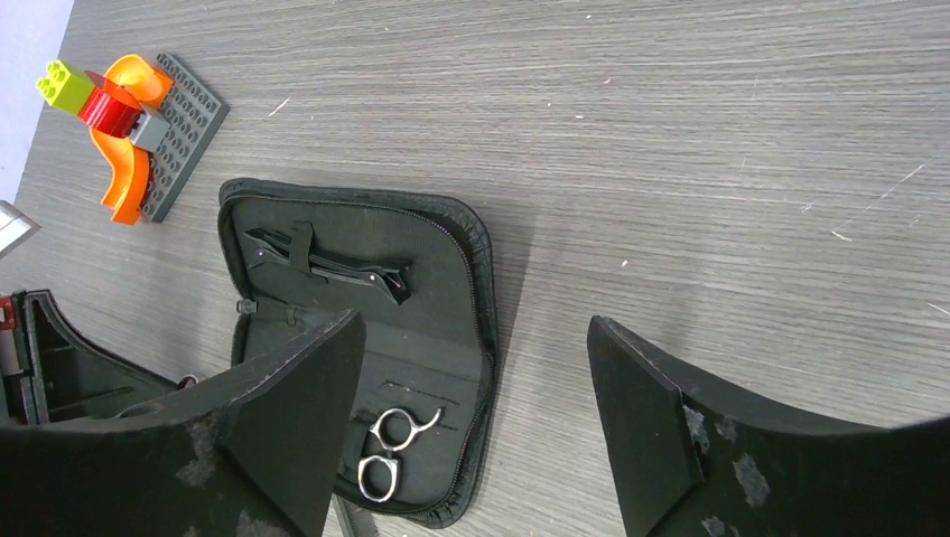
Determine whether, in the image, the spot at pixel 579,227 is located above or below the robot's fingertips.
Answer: above
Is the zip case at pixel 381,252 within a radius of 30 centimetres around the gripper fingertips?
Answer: yes
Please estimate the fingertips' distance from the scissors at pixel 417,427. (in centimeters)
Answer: 16 centimetres
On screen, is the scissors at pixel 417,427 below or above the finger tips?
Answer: below
